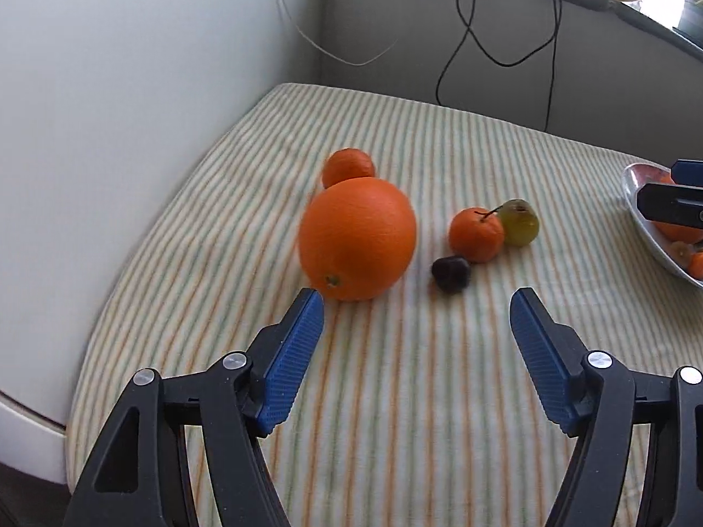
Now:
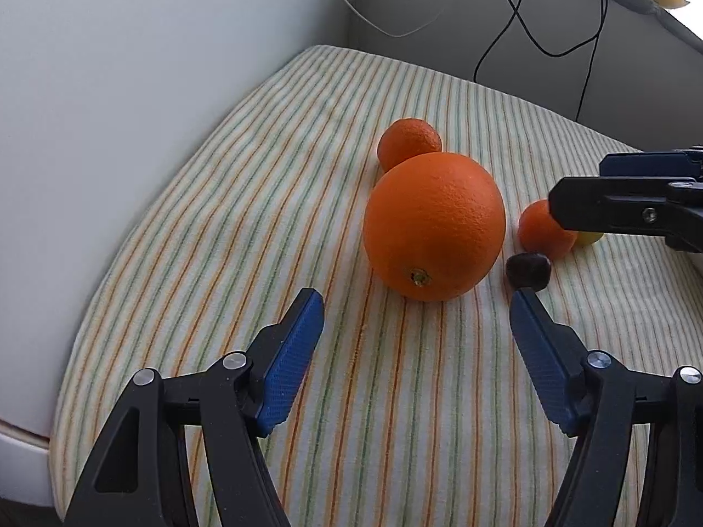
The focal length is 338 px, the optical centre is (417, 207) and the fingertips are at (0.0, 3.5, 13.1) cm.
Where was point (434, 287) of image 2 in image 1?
[347, 288]
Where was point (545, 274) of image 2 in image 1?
[464, 275]
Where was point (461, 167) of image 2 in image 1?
[372, 188]
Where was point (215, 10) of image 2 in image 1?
[181, 74]
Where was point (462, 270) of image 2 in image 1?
[366, 274]
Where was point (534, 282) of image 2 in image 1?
[458, 283]
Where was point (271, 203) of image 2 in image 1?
[236, 229]
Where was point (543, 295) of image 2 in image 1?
[466, 294]
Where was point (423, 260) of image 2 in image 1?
[334, 267]
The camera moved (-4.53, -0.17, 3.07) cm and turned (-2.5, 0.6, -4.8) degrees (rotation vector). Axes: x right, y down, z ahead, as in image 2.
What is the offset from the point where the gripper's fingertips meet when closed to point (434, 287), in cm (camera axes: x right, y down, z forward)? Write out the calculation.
Match in image 1: (347, 288)
Lens distortion: small
With the camera's turn undone = (347, 288) rotated by (2.5, -0.6, 4.8) degrees = (338, 267)
Parallax in x = 338 - 434 = -96 px
Pixels from centre = 338 - 417 = -79 px
Depth = (focal length * move right - pixels from centre * move ahead) / parallax = (338 * (-4.53) - (-79) * 3.07) / (-96) = (-1531.14 - (-242.53)) / (-96) = -1288.61 / (-96) = 13.4 cm
Right of the camera = (x - centre x) * depth / focal length = (434 - 417) * 13.4 / 338 = 0.7 cm
Down from the camera = (y - centre y) * depth / focal length = (287 - 207) * 13.4 / 338 = 3.2 cm
From the fingertips = (right, down, depth) - fingertips = (0.7, 3.2, 13.4) - (0.0, 3.5, 13.1) = (0.7, -0.3, 0.3) cm
Is that point where the fingertips would close? yes
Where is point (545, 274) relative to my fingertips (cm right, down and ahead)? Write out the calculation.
Match in image 1: (464, 275)
Lens distortion: too large to triangulate
Estimated depth ~ 17.0 cm
Right of the camera ~ 6.9 cm
Down from the camera ~ 3.6 cm
From the fingertips = (right, down, depth) - fingertips = (6.9, 3.6, 17.0) - (0.0, 3.5, 13.1) = (6.9, 0.1, 3.9) cm
Is that point where the fingertips would close? no
